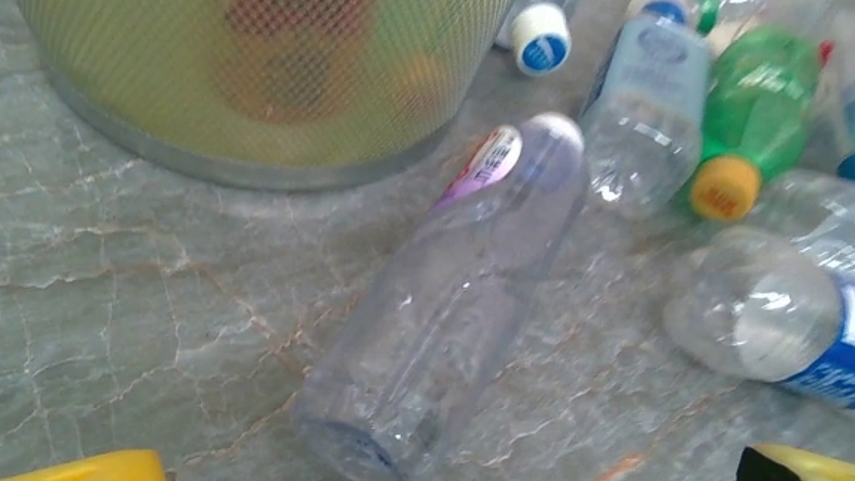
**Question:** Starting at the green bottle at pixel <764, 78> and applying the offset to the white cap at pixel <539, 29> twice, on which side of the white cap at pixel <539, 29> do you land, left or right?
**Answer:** Left.

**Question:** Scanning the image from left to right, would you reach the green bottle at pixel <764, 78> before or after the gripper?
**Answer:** After.

